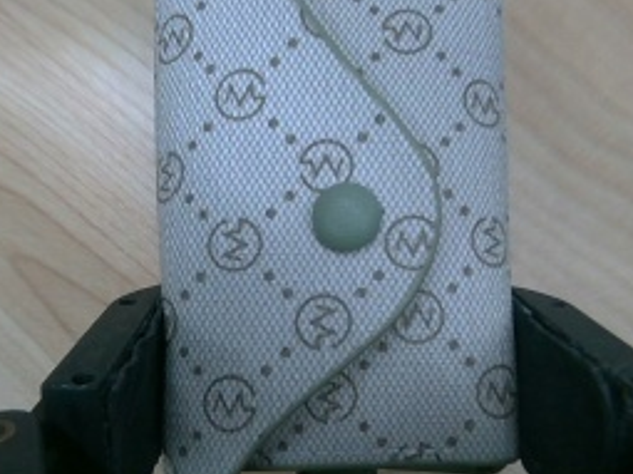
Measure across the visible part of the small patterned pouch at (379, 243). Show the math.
Actual size ≈ 5.1 cm
Edge pixels: (161, 249), (503, 240)
Apparent size = sqrt((503 - 161)^2 + (249 - 240)^2) = 342 px
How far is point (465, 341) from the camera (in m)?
0.077
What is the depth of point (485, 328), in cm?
7.8
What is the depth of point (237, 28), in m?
0.076
